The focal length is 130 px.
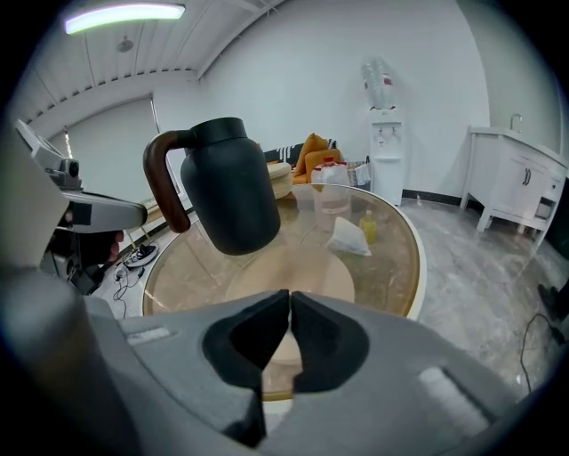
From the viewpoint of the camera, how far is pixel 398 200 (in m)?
1.02

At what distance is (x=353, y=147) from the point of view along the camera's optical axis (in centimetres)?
126.3

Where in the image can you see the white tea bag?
(348, 238)

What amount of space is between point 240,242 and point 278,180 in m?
0.27

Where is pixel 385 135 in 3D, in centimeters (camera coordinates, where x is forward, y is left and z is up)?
(83.3, -80.0, 71.2)

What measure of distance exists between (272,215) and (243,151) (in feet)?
0.33

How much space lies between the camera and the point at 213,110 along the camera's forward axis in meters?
2.09

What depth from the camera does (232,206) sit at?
6.51 inches

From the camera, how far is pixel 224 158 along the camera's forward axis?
0.14m

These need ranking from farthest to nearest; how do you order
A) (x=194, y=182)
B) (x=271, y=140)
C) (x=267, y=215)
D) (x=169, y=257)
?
(x=271, y=140)
(x=169, y=257)
(x=267, y=215)
(x=194, y=182)

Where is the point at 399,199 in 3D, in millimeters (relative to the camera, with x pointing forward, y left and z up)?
(1012, -1031, 217)

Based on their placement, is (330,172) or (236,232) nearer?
(236,232)

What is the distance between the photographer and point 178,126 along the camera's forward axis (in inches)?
72.30

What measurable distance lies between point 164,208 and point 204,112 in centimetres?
342.5

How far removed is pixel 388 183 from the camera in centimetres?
100.2

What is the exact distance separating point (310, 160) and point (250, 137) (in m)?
1.60

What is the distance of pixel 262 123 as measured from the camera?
171.7 centimetres

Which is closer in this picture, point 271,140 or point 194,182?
point 194,182
